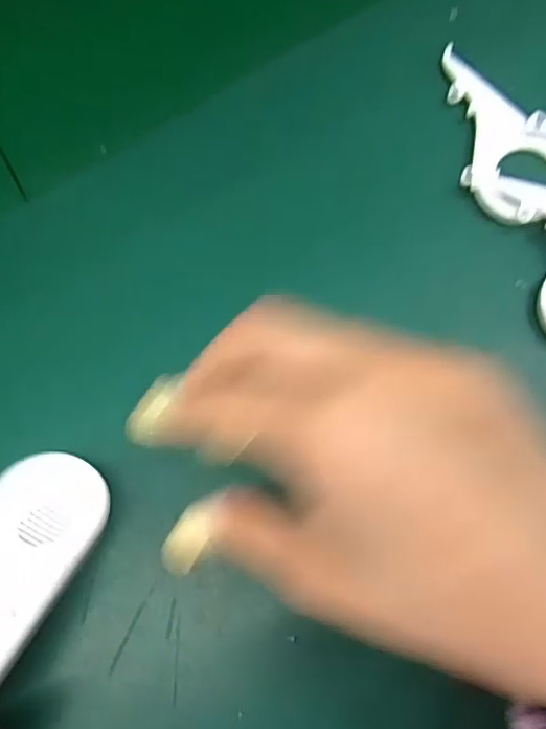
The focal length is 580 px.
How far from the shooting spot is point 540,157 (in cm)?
31.5

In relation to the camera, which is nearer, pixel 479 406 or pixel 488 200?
pixel 479 406

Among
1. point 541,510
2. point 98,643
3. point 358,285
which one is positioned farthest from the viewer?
point 358,285

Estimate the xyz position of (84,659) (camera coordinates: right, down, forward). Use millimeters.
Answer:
(-88, 138, 248)

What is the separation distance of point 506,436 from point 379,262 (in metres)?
0.184

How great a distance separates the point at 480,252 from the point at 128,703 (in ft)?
0.902

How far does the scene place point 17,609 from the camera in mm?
230

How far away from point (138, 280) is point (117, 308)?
2.0cm

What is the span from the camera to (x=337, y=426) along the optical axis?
149 mm

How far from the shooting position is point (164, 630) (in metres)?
0.251

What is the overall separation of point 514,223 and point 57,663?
29.8 cm

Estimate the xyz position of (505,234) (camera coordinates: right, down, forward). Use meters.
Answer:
(0.110, -0.059, 0.306)

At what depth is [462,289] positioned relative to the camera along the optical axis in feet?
1.027

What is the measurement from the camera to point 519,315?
297mm

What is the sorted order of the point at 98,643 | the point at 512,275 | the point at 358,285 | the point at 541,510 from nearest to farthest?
the point at 541,510, the point at 98,643, the point at 512,275, the point at 358,285

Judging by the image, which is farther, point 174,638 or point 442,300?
point 442,300

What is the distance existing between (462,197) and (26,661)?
12.16 inches

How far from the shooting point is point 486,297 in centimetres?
30.6

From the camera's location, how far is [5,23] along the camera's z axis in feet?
1.138

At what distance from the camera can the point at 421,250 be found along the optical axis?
0.325m

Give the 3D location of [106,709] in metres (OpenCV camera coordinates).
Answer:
(-0.077, 0.160, 0.243)

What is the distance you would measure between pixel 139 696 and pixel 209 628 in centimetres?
4.5
